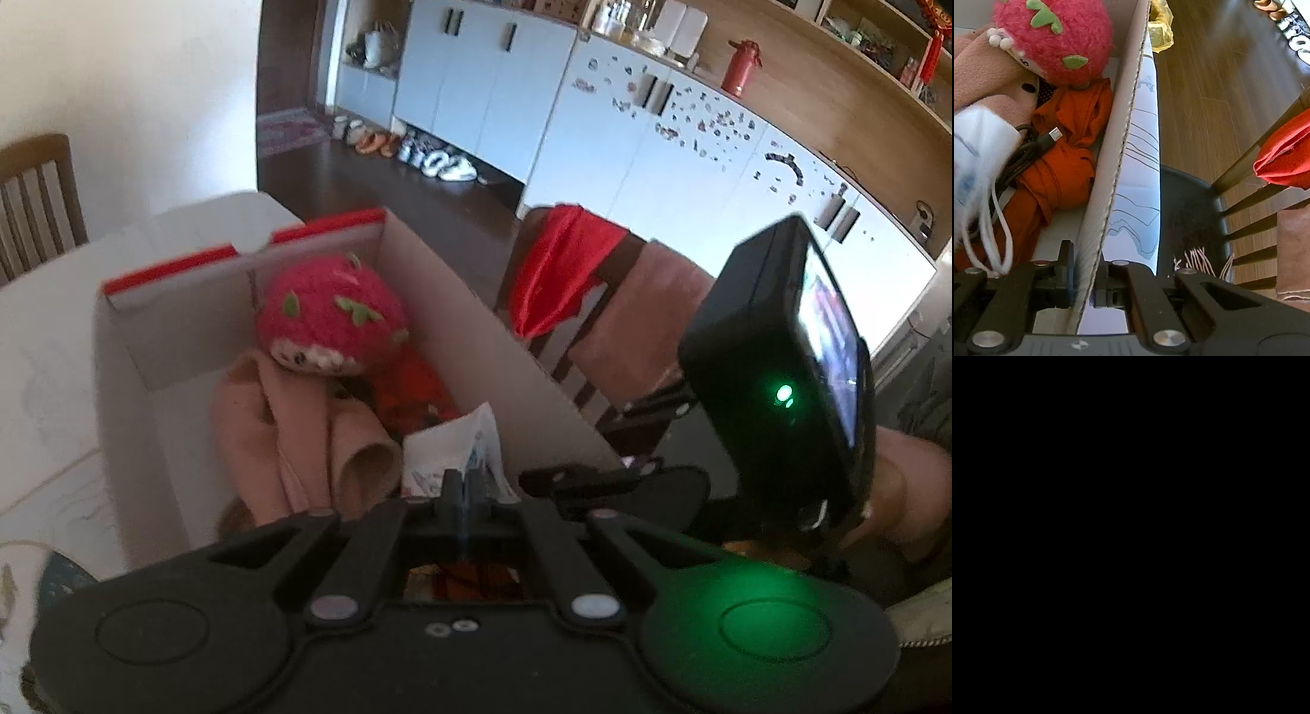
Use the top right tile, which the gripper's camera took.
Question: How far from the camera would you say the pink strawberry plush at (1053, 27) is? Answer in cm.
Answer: 17.6

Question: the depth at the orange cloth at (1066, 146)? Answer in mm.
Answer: 201

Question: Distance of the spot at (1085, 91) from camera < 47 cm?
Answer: yes

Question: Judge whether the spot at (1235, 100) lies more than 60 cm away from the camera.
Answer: yes

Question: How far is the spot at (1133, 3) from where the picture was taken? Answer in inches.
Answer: 8.6

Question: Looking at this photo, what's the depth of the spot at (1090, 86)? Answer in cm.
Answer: 22.3

